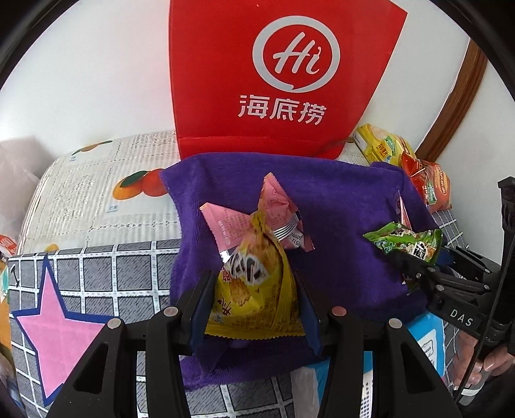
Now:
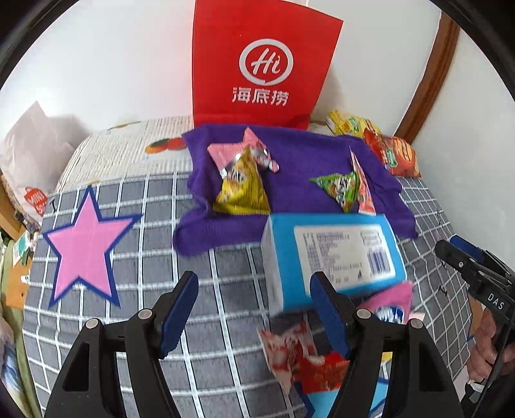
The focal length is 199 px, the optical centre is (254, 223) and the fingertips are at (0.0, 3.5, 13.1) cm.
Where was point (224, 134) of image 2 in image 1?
[228, 176]
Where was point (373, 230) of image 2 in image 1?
[429, 339]
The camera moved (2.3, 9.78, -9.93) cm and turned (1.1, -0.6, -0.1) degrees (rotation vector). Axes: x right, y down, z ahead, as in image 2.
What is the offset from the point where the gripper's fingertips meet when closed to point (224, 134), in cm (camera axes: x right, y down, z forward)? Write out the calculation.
Match in image 1: (228, 176)
Lens distortion: too large to triangulate
Depth ~ 30.3 cm
Right of the camera ~ -4.8 cm
Down from the camera ~ -14.7 cm
From the fingertips = (right, down, depth) - fingertips = (-4.8, -14.7, 30.3) - (0.0, 3.5, 13.1) = (-4.8, -18.2, 17.2) cm
Would closing now pinch that exact spot? no
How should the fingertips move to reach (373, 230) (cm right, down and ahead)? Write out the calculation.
Match in image 1: (429, 339)
Lens distortion: too large to triangulate
Depth ~ 19.4 cm
Right of the camera ~ 13.5 cm
Down from the camera ~ 0.8 cm
From the fingertips = (right, down, depth) - fingertips = (13.5, 0.8, 19.4) - (0.0, 3.5, 13.1) = (13.5, -2.7, 6.3) cm
Would closing now pinch that exact spot? no
